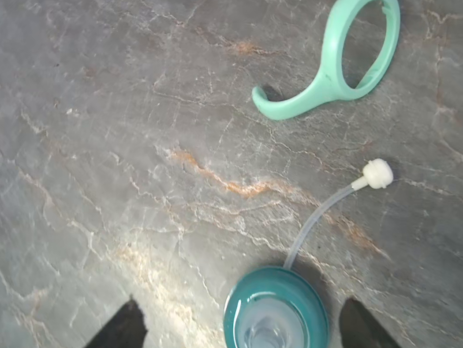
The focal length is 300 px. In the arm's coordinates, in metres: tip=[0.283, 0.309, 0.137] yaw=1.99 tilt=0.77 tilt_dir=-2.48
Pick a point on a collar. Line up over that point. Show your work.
Collar: pixel (274, 330)
Spot straight below the gripper: (274, 283)
Error right in the picture ≈ 0.000 m
Error up in the picture ≈ -0.025 m
Picture right, in the arm's axes = (cos(yaw), sin(yaw)) = (cos(1.99), sin(1.99)) = (-0.407, 0.913)
Picture up, in the arm's axes = (-sin(yaw), cos(yaw)) = (-0.913, -0.407)
Move = error right * picture right + error up * picture up = 0.000 * (-0.407, 0.913) + (-0.025) * (-0.913, -0.407) = (0.023, 0.010) m
Target = tip + move = (0.283, 0.309) + (0.023, 0.010) = (0.306, 0.319) m
Length of the move = sqrt(0.023^2 + 0.010^2) = 0.025 m
Already lined up (within 0.02 m)? 0.025 >= 0.02, so no
